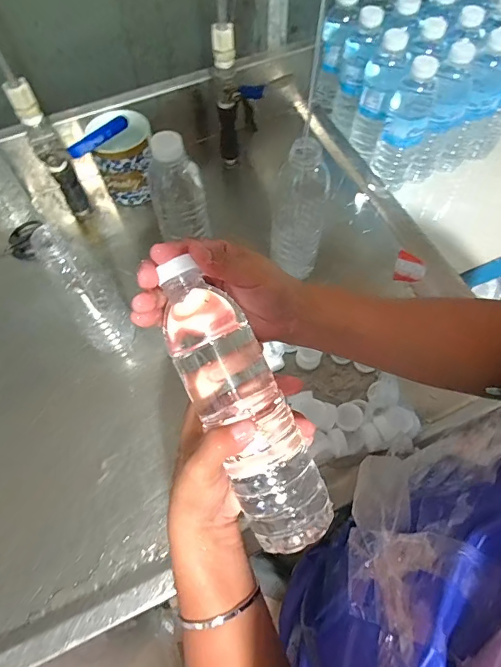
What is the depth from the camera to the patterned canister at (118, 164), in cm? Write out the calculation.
Opposite edges: (110, 110), (142, 205)
True size across the line of sight ≈ 14.7 cm
Size in pixels = √((142 − 110)² + (205 − 110)²) = 100 px
Focal length ≈ 430 px
Depth = focal length × true size / size in pixels = 430 × 14.7 / 100 = 63.2 cm
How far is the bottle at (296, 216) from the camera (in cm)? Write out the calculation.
Opposite edges: (310, 135), (290, 275)
True size across the line of sight ≈ 16.5 cm
Size in pixels = √((310 − 290)² + (275 − 135)²) = 141 px
Depth = focal length × true size / size in pixels = 430 × 16.5 / 141 = 50.3 cm
